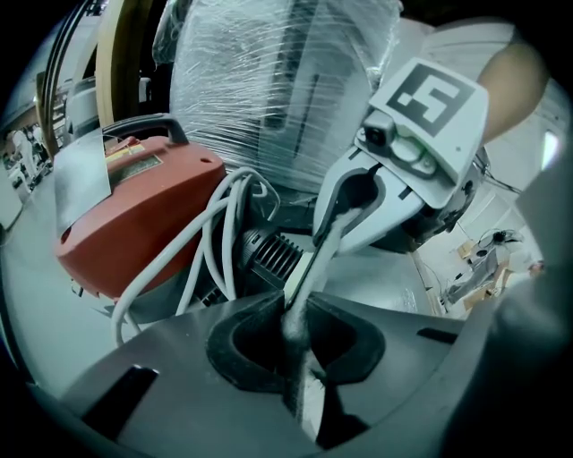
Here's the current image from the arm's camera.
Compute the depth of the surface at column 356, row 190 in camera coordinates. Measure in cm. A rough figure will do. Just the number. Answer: 14
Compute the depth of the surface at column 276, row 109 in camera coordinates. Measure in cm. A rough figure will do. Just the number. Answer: 28
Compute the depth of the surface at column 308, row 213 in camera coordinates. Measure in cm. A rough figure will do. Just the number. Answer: 57
